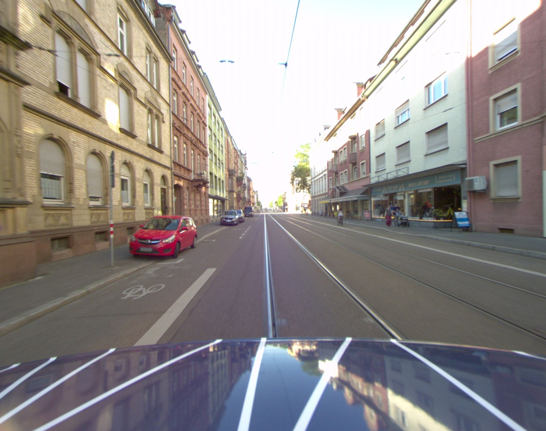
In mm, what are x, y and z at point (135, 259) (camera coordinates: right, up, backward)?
(-4808, -1534, -8604)

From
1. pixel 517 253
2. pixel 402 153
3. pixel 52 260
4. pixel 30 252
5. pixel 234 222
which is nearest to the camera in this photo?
pixel 30 252

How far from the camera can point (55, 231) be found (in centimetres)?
785

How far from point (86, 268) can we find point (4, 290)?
7.93 ft

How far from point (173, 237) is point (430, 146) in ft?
57.5

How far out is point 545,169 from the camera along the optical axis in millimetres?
10365

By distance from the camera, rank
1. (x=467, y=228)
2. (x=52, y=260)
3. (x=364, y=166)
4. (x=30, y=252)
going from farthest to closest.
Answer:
1. (x=364, y=166)
2. (x=467, y=228)
3. (x=52, y=260)
4. (x=30, y=252)

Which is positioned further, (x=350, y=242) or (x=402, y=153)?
(x=402, y=153)

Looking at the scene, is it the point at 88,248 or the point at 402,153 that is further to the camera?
the point at 402,153

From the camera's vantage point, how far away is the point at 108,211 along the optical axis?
1054 centimetres

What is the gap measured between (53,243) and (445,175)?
1976 centimetres

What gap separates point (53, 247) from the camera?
7825 mm

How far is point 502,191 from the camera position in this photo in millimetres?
12608

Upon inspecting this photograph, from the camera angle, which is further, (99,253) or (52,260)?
(99,253)

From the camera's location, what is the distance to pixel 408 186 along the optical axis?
65.7 feet

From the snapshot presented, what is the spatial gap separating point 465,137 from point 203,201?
22291mm

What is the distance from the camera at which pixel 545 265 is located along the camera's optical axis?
7728 mm

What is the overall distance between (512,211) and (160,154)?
19.0m

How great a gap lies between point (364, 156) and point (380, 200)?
6421mm

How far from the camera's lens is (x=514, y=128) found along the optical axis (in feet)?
38.7

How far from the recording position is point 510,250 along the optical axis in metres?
9.37

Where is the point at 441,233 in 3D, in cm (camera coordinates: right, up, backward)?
(1021, -107, -1572)

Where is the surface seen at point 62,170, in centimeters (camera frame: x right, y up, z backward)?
(-720, 153, -832)
